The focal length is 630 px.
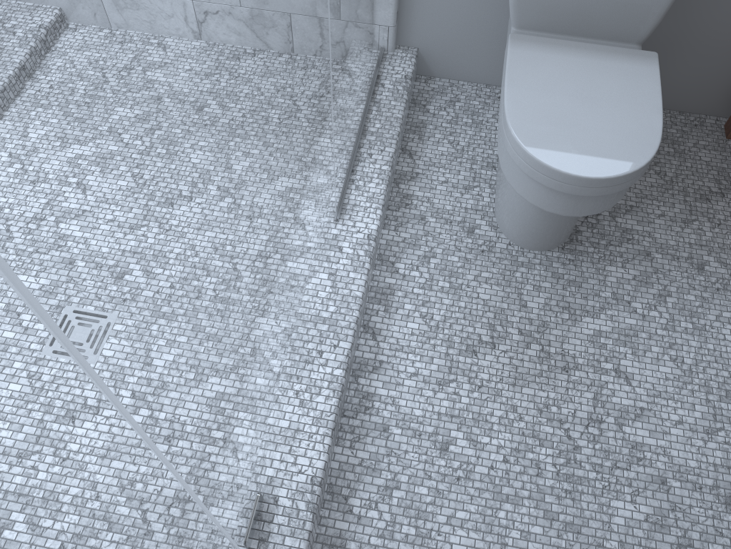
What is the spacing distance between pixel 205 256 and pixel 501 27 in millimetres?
1137

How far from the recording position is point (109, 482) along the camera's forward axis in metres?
1.80

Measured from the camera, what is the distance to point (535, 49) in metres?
1.52

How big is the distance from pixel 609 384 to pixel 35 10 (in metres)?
2.59

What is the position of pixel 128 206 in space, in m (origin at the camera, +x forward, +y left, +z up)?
(2.13, 0.80, 0.23)

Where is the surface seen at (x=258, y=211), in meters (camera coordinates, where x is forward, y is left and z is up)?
(1.88, 0.32, 0.19)

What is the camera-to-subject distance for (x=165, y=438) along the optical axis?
172cm

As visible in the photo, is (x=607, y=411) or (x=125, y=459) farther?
(x=125, y=459)

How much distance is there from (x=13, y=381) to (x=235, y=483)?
0.94 metres

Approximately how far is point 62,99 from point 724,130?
236cm

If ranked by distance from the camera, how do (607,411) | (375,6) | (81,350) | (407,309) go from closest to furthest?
(607,411) < (407,309) < (81,350) < (375,6)

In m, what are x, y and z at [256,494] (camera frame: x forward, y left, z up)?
(1.71, 0.29, -0.59)

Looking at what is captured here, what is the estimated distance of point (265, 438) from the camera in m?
1.73

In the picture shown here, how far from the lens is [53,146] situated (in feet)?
7.72

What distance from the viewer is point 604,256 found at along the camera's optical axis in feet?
5.75

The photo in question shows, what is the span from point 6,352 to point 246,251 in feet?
3.22

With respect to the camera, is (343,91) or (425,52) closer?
(425,52)

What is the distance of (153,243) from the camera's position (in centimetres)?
201

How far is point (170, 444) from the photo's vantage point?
5.60ft

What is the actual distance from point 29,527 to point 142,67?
5.28ft

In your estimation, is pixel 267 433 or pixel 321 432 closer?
pixel 321 432

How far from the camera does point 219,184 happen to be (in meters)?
1.98

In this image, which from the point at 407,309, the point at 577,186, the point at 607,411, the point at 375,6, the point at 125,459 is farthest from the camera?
the point at 375,6
